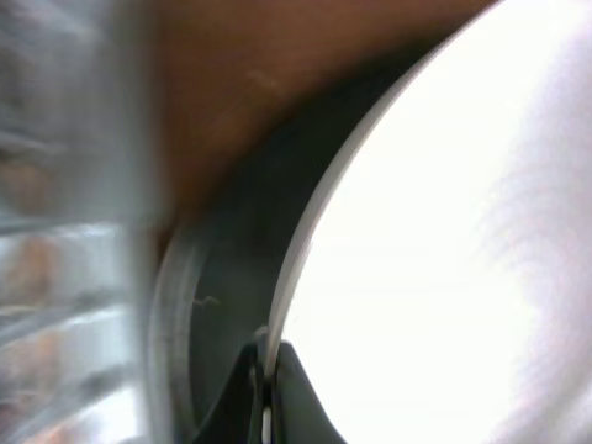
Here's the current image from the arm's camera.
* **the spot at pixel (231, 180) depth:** 23.3cm
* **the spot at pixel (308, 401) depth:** 6.6cm
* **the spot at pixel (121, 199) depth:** 23.4cm
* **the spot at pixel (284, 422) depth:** 6.1cm
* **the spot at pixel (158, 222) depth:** 23.4cm
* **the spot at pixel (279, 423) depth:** 6.2cm
